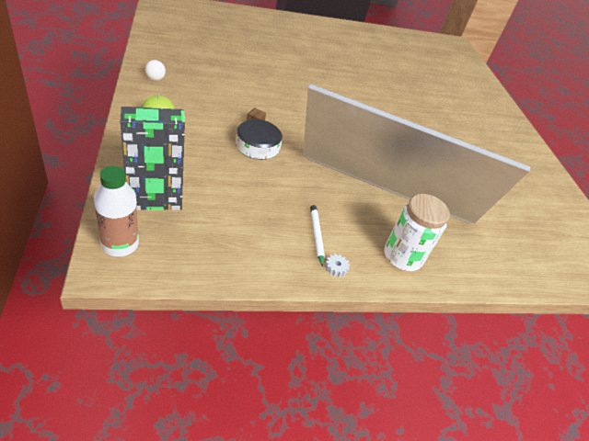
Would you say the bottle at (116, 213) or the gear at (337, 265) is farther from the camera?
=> gear
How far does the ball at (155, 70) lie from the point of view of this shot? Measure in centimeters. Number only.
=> 96.9
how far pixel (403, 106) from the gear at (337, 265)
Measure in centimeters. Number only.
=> 55.0
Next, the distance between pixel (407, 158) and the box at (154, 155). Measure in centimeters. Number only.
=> 38.9
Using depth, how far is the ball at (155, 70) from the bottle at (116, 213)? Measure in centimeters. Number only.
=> 46.2
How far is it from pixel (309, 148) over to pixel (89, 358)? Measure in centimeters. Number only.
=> 89.6
